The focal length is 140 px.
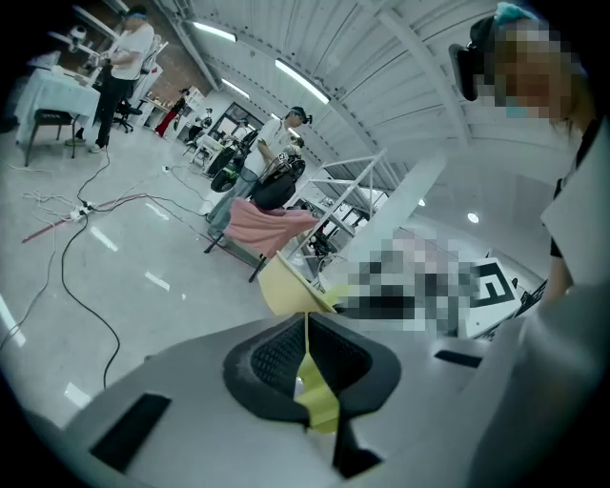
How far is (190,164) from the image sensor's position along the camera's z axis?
2497 mm

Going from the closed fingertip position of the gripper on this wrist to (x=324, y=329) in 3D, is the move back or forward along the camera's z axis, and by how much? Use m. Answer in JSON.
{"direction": "back", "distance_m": 0.028}

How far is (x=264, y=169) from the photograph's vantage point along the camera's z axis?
50.62 inches

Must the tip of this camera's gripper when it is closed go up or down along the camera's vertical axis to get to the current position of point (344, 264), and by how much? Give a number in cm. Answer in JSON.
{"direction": "down", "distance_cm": 21.4}

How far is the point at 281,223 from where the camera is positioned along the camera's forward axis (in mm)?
1167

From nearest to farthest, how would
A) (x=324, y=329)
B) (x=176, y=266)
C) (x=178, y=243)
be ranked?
(x=324, y=329), (x=176, y=266), (x=178, y=243)

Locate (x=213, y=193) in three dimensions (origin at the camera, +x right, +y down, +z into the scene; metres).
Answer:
(-1.702, -0.892, 2.291)

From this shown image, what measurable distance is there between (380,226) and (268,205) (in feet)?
4.092

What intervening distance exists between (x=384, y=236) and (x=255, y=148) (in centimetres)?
167.1

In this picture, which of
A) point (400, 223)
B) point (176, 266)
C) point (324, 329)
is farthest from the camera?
point (400, 223)

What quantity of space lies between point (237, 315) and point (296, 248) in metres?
0.935

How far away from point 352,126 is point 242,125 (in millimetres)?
2503

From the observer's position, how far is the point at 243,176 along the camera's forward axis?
4.097 feet

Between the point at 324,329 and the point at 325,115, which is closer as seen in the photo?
the point at 324,329

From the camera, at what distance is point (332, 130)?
10.296 ft

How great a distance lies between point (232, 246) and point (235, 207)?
602 mm

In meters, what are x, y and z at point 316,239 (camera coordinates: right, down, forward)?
(0.125, -0.023, 1.665)

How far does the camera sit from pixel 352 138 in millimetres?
2934

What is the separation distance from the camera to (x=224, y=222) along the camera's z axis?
1307 mm

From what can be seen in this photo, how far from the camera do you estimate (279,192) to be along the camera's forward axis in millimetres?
1277

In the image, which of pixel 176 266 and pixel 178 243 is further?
pixel 178 243

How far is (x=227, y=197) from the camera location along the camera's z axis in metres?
1.385

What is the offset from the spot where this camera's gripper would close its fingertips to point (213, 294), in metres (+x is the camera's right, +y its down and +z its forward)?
(-0.669, 0.323, 0.786)

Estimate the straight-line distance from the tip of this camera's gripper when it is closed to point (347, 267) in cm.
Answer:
160.9

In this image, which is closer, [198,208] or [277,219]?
[277,219]

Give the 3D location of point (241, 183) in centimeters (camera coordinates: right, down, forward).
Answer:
(-61.9, -56.0, 126.0)

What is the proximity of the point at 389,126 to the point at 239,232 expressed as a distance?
286.3cm
